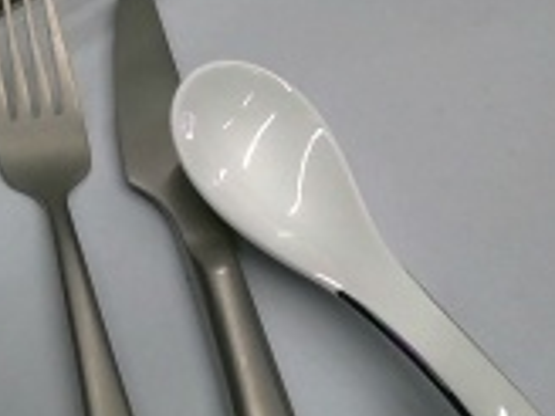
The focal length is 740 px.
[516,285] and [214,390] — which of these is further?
[516,285]

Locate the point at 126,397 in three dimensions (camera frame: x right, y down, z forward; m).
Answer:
(-0.030, 0.037, 0.142)

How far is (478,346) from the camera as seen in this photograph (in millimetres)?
155

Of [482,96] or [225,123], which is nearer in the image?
[225,123]

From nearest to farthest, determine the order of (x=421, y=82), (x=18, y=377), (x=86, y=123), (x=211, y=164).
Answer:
(x=18, y=377) < (x=211, y=164) < (x=86, y=123) < (x=421, y=82)

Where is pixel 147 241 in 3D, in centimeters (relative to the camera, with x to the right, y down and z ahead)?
(-3.1, 0.8, 17.4)

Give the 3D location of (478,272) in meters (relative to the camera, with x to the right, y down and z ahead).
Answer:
(0.049, 0.016, 0.184)

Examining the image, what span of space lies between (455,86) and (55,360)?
15.1 cm

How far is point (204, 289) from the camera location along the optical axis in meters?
0.162

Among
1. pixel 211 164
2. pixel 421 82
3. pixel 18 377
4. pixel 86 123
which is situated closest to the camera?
pixel 18 377

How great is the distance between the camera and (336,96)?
0.732 ft

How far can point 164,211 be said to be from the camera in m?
0.180

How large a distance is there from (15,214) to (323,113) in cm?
9.3

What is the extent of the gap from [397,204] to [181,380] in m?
0.078

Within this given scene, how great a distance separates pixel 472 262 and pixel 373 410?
52 millimetres

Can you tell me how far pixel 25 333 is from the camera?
0.152m

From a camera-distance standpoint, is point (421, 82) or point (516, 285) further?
point (421, 82)

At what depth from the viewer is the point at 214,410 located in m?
0.147

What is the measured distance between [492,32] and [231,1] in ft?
0.301

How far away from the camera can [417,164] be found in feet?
0.683

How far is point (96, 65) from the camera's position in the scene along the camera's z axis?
0.215 m

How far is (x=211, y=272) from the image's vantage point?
164 mm

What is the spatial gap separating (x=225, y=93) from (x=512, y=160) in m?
0.089
